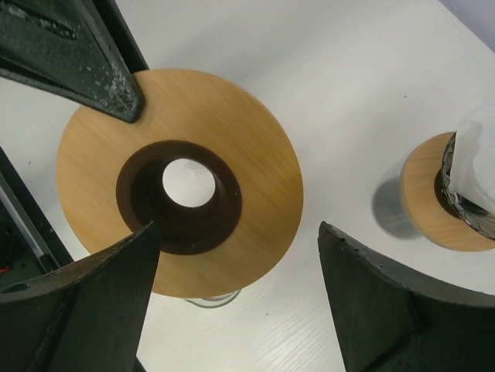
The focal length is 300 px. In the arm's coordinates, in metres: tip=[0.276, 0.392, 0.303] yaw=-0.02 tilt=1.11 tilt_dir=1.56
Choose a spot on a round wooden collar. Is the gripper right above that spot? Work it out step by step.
Round wooden collar: pixel (220, 244)
Where the gripper would land: (239, 229)
Error right in the image: about -0.010 m
Error up in the image: about -0.007 m
Image right, in the arm's axes = (cos(yaw), sin(yaw)) = (cos(-0.02), sin(-0.02)) = (1.000, -0.020)
Image up, in the arm's axes = (-sin(yaw), cos(yaw)) = (0.020, 1.000)
Move = error right * image right + error up * image up = -0.010 * (1.000, -0.020) + (-0.007) * (0.020, 1.000) = (-0.010, -0.007) m
Target = tip + move = (0.276, 0.392) + (-0.010, -0.007) = (0.266, 0.385) m
Distance to move = sqrt((-0.010)^2 + (-0.007)^2) = 0.012 m
Lined up (within 0.02 m)? 0.012 < 0.02, so yes
